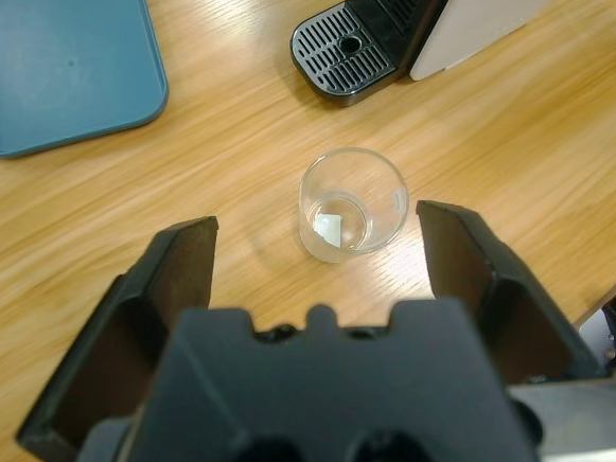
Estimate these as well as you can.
How far into the scene is the blue tray @ 56,53, counting from the camera in cm?
29.2 cm
Can you tell me which is farther away, the spot at 512,70 or the spot at 278,188?
The spot at 512,70
The spot at 322,17 is less than 10 cm from camera, true? Return a boolean.
False
Can you measure the blue tray @ 56,53 to the spot at 512,70 in cm?
44.5 cm
distance camera the spot at 310,68
Measure in cm.
28.7 cm
what is distance of the spot at 262,158 to the camera
Measure in cm.
28.8 cm
Estimate depth: the spot at 248,92. Measure in cm.
30.0 cm
In this picture, how far from the camera is the spot at 270,32 in cm?
31.5 cm
